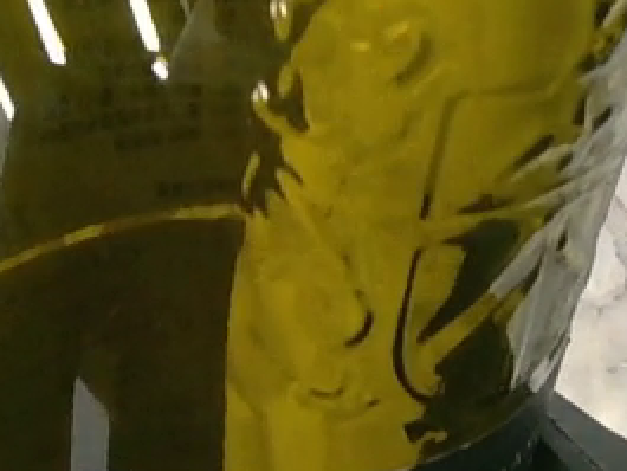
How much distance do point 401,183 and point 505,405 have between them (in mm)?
30

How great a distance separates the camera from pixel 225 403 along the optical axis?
0.083 meters

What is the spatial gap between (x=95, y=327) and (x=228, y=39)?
29 mm

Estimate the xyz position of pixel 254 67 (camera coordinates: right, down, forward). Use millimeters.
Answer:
(-5, -14, 76)

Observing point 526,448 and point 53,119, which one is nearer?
point 53,119

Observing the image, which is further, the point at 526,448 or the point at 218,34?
the point at 526,448

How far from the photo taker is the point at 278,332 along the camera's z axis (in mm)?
83

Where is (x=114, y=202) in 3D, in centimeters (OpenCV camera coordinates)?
(-1.7, -0.3, 7.9)

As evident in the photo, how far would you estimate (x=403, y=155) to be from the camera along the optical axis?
0.081m

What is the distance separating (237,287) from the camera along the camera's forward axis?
0.082 meters

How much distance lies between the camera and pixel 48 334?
0.279 feet

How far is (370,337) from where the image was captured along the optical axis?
8.5 centimetres

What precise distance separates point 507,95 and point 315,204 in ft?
0.065

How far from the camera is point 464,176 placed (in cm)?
8.4

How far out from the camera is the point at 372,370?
86mm

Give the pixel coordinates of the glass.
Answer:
[266, 107]
